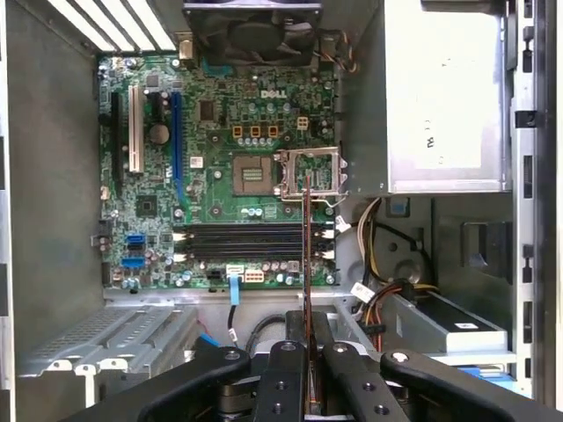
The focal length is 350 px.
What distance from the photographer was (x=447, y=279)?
13.29 inches

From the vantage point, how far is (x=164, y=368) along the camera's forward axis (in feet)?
0.849

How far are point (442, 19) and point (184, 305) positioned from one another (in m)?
0.338

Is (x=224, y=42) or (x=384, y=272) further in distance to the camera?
(x=384, y=272)

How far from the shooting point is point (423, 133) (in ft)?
0.730

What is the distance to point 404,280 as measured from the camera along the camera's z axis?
0.320m

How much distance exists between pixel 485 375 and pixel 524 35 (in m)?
0.215

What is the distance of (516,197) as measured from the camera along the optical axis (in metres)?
0.215

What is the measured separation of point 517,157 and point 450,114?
0.160 feet

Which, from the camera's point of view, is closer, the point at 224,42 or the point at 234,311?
the point at 224,42

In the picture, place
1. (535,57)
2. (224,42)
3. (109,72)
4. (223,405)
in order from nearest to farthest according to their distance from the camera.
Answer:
(223,405) → (535,57) → (224,42) → (109,72)

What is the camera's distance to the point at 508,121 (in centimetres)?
22.2

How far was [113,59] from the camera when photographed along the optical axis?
355 mm

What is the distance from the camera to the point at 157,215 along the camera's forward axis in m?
0.360

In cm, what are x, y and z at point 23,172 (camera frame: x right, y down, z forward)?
(-19.0, -3.1, 25.2)

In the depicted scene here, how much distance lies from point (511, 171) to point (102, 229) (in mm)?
359

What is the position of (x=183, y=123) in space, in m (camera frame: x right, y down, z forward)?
(-0.102, -0.095, 0.358)

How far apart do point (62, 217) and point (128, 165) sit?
83 mm

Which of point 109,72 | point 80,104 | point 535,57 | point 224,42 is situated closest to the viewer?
point 535,57

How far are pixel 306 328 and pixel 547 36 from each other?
0.748 feet

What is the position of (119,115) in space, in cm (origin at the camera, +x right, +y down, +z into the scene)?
(-16.4, -10.0, 34.8)

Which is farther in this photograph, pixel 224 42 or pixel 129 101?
pixel 129 101

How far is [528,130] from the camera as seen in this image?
21.5cm
